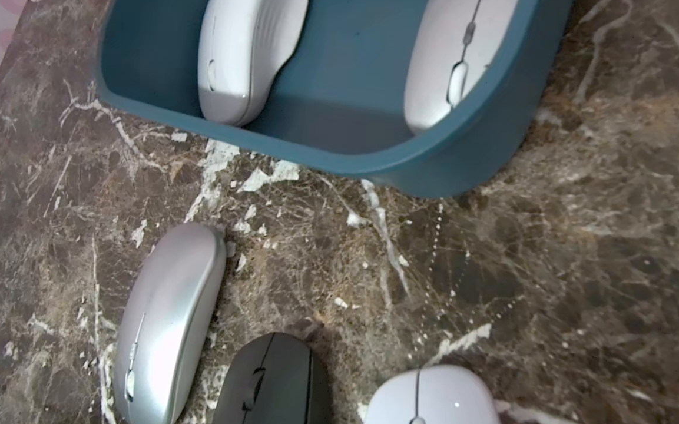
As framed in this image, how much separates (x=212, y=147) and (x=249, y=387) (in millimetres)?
161

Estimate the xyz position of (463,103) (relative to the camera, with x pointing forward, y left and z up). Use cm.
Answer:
(10.7, -3.5, 2.8)

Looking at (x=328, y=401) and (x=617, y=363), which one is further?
(x=328, y=401)

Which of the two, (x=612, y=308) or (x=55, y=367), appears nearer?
(x=612, y=308)

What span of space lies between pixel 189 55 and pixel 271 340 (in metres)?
0.18

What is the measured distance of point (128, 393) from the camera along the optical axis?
0.24m

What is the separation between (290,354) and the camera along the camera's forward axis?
18.4cm

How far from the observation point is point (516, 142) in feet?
0.48

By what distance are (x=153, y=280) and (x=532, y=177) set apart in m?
0.21

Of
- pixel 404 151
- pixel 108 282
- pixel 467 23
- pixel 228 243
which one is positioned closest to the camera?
pixel 404 151

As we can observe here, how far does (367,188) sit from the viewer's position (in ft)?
0.67

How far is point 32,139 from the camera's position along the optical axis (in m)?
0.47

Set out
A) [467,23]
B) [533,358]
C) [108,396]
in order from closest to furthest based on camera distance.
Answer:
[533,358]
[467,23]
[108,396]

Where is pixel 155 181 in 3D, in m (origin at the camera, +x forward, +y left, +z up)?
(0.320, 0.128, 0.020)

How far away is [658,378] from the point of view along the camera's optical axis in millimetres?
110

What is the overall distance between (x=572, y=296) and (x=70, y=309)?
1.169ft

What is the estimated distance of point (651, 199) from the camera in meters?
0.12

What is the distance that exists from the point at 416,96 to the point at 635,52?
88 mm

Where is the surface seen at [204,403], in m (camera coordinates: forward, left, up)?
(0.233, 0.072, -0.100)

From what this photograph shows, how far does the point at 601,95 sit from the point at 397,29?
112 millimetres

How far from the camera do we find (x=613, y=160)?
0.13 m

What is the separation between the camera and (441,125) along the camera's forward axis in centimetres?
10.9

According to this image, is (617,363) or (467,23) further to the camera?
(467,23)
